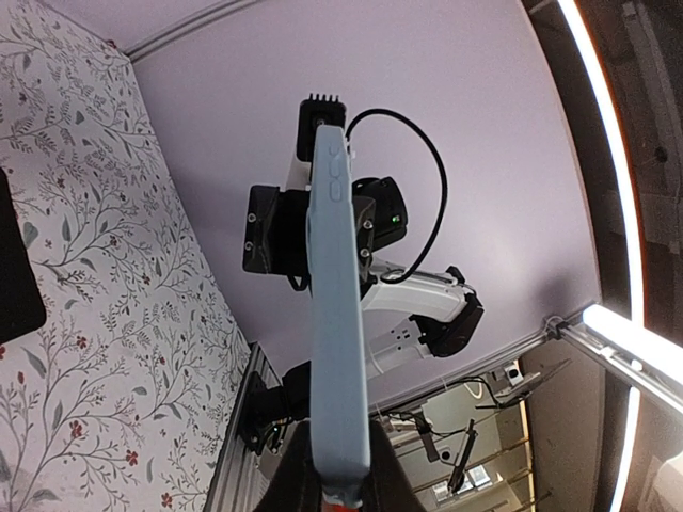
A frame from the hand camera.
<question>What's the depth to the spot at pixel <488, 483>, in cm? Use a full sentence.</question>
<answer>The distance between the lens and the spot at pixel <488, 483> is 394.8 centimetres.</answer>
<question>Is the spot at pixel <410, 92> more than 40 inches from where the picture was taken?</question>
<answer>No.</answer>
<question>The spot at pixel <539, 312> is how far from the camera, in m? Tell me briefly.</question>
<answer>The spot at pixel <539, 312> sits 0.868 metres from the camera.</answer>
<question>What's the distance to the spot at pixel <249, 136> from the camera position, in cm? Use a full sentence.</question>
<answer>In this image, the depth of the spot at pixel <249, 136> is roughly 72.3 centimetres.</answer>
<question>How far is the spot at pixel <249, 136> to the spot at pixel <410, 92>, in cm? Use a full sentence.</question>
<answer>The actual distance between the spot at pixel <249, 136> and the spot at pixel <410, 92> is close to 36.2 centimetres.</answer>
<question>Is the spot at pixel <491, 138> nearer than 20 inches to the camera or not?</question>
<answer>No.</answer>
